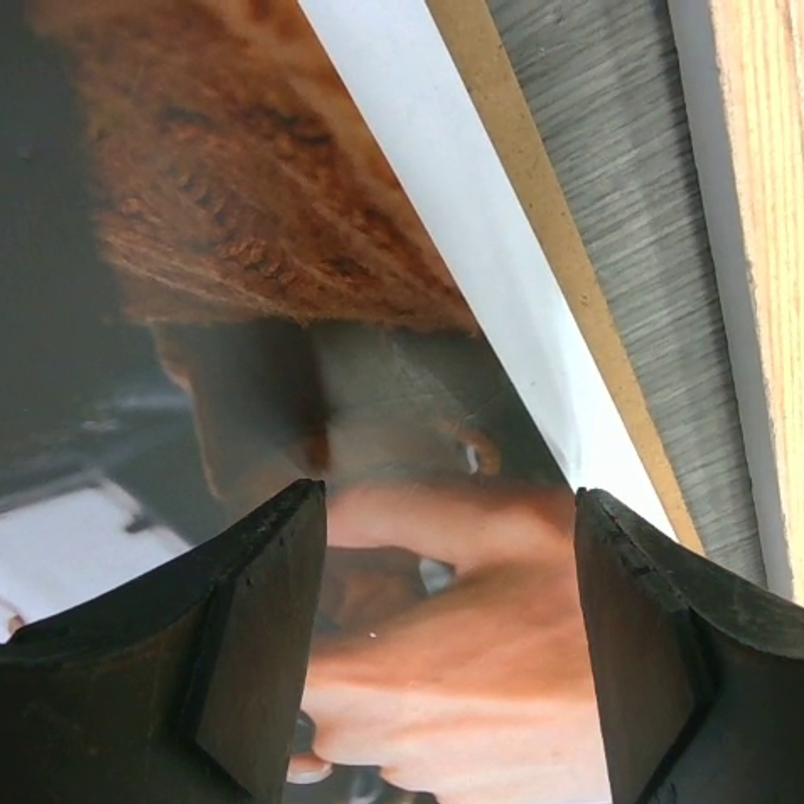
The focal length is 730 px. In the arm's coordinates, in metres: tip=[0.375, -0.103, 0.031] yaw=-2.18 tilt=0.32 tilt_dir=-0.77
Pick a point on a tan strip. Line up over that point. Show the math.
Tan strip: pixel (462, 34)
Going straight down, the gripper lands at: (446, 470)
Gap right in the picture ≈ 0.002 m
Gap up in the picture ≈ 0.084 m
Picture right, in the arm's axes = (cos(yaw), sin(yaw)) = (cos(-2.18), sin(-2.18)) = (-0.572, -0.820)
Picture up, in the arm's axes = (-sin(yaw), cos(yaw)) = (0.820, -0.572)
Move = gap right × picture right + gap up × picture up = 0.002 × (-0.572, -0.820) + 0.084 × (0.820, -0.572) = (0.068, -0.050) m
Target = tip + move = (0.375, -0.103) + (0.068, -0.050) = (0.443, -0.153) m
Length of the move = √(0.068² + (-0.050)²) = 0.084 m
Lined up already (within 0.02 m)? 0.084 ≥ 0.02, so no
